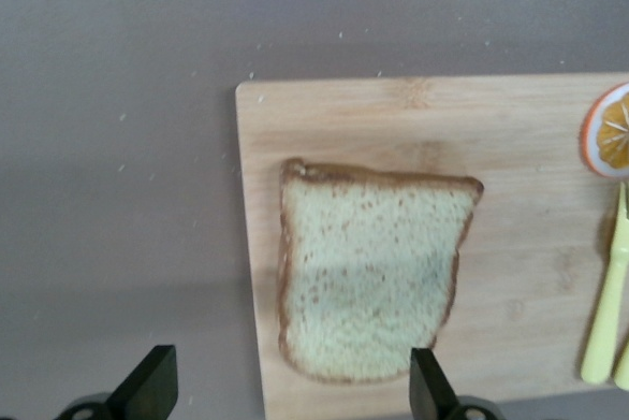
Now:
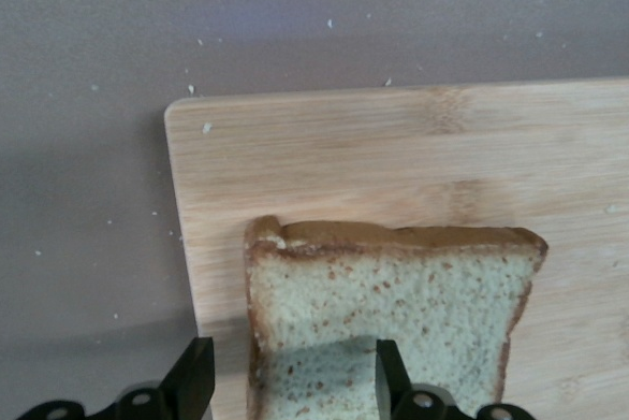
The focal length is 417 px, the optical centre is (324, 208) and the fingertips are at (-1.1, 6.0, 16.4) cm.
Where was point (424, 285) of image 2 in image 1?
[395, 207]
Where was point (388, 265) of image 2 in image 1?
[370, 191]
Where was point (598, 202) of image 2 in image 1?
[530, 163]
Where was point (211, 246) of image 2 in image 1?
[259, 176]
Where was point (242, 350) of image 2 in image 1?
[274, 251]
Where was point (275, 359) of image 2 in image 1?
[296, 249]
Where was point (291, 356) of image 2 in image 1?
[306, 248]
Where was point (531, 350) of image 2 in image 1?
[484, 273]
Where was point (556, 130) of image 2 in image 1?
[495, 109]
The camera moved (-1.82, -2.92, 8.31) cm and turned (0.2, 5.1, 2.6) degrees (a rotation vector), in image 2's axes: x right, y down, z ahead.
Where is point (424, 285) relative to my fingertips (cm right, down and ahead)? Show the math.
In image 1: (395, 207)
Lens distortion: small
Corrected for the turn = (395, 207) rotated by (-0.2, -5.1, -2.6) degrees = (357, 206)
Parallax in y = 206 - 285 = -79 px
Pixels from centre = 206 - 208 = -2 px
Depth = (focal length * move down - pixels from centre * move ahead) / parallax = (417 * (-2.92) - (-2) * 8.31) / (-79) = (-1217.64 - (-16.62)) / (-79) = -1201.02 / (-79) = 15.2 cm
Right of the camera = (x - centre x) * depth / focal length = (424 - 324) * 15.2 / 417 = 3.6 cm
Down from the camera = (y - centre y) * depth / focal length = (285 - 208) * 15.2 / 417 = 2.8 cm
From the fingertips = (right, down, depth) - fingertips = (3.6, 2.8, 15.2) - (-1.1, 6.0, 16.4) = (4.7, -3.2, -1.2) cm
Would closing now pinch that exact spot? no
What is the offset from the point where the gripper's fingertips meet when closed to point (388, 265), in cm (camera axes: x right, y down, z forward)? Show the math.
In image 1: (370, 191)
Lens distortion: small
Corrected for the turn = (370, 191) rotated by (-0.2, -5.1, -2.6) degrees = (332, 191)
Parallax in y = 191 - 265 = -74 px
Pixels from centre = 191 - 208 = -17 px
Depth = (focal length * move down - pixels from centre * move ahead) / parallax = (417 * (-2.92) - (-17) * 8.31) / (-74) = (-1217.64 - (-141.27)) / (-74) = -1076.37 / (-74) = 14.5 cm
Right of the camera = (x - centre x) * depth / focal length = (388 - 324) * 14.5 / 417 = 2.2 cm
Down from the camera = (y - centre y) * depth / focal length = (265 - 208) * 14.5 / 417 = 2.0 cm
From the fingertips = (right, down, depth) - fingertips = (2.2, 2.0, 14.5) - (-1.1, 6.0, 16.4) = (3.3, -4.0, -1.9) cm
Would closing now pinch that exact spot? no
